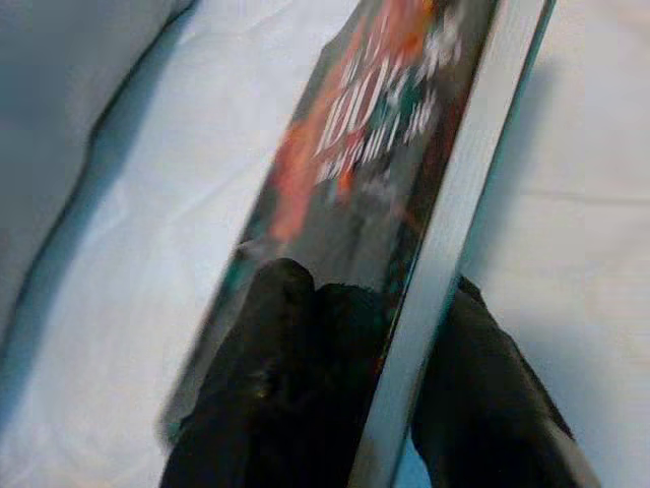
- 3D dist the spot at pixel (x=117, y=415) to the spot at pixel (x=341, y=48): 19.7 cm.
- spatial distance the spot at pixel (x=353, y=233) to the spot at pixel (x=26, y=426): 20.3 cm.
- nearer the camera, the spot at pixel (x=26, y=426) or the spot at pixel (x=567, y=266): The spot at pixel (x=567, y=266).
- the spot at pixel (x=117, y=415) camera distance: 18.2 cm.
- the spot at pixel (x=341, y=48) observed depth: 19.5 cm.
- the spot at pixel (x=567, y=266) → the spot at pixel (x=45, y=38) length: 25.3 cm.
